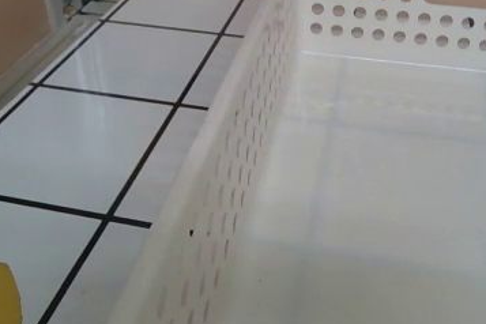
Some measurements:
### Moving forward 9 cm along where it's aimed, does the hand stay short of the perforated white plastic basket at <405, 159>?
Yes

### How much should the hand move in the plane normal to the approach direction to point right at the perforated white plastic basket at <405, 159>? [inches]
Shift 2.7 in right and 3.7 in down.

